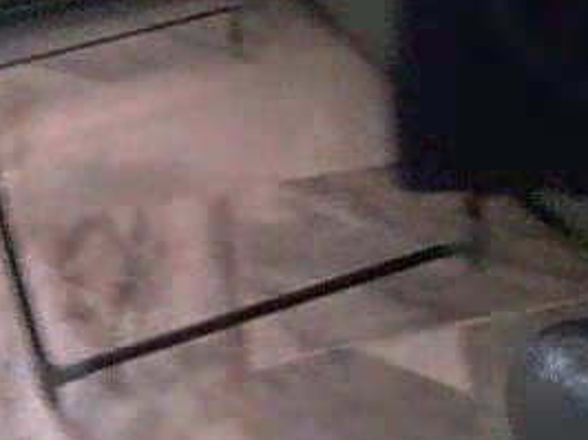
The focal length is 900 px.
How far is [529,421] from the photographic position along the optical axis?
0.10 m

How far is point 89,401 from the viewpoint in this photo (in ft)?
3.10

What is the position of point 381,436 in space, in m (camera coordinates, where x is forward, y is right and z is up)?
(0.944, 0.090, -0.227)

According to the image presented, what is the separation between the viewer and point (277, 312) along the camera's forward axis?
1.07 metres

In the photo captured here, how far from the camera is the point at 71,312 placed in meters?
1.04

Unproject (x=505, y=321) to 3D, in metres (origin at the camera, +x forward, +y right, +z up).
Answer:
(1.078, 0.242, -0.120)

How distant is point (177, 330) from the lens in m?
0.98

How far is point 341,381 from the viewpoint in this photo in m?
0.99

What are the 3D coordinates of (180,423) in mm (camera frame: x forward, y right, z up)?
(937, -121, -216)

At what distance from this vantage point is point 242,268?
1.11 metres

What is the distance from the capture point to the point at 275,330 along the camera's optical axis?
104.1cm

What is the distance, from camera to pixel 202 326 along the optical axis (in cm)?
99.4
